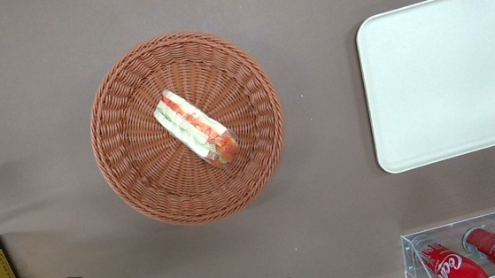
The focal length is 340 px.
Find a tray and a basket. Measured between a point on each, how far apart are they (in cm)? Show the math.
Tray: pixel (433, 81), depth ≈ 57.4 cm
Basket: pixel (124, 162), depth ≈ 56.2 cm
Difference in the image plane ≈ 53.4 cm
Depth difference = 57.4 - 56.2 = 1.2 cm
Total distance = √(difference in the image plane² + depth difference²) = √(53.4² + 1.2²) = 53.4 cm
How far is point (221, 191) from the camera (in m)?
0.58
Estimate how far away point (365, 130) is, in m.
0.59
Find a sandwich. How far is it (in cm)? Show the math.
Pixel: (195, 127)
Edge pixels: (185, 145), (206, 114)
Apparent span = √((206 - 185)² + (145 - 114)²) = 37 px
Real span ≈ 5.1 cm
Depth = focal length × real span / apparent span = 340 × 5.1 / 37 = 46.9 cm
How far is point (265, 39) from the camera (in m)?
0.55
